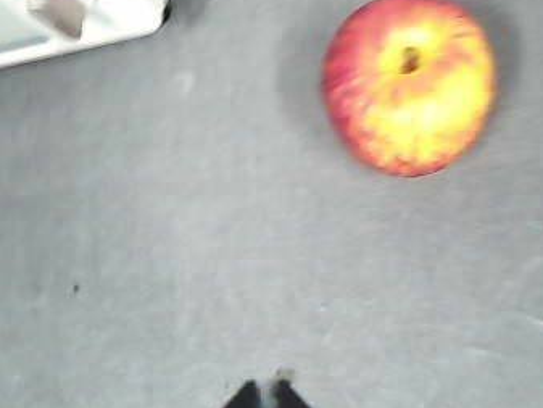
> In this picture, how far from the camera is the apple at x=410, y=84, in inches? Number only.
11.7
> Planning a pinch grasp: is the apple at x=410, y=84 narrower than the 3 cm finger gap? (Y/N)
N
